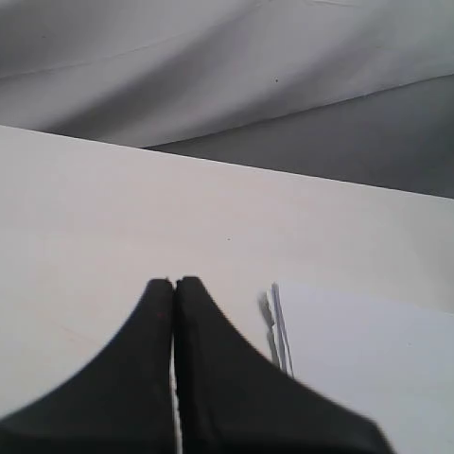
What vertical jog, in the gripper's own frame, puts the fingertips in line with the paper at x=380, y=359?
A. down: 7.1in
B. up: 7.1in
A.

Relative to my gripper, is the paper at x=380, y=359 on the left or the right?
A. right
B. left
A.

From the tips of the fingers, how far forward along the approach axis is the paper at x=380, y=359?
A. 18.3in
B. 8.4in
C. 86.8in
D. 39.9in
B.

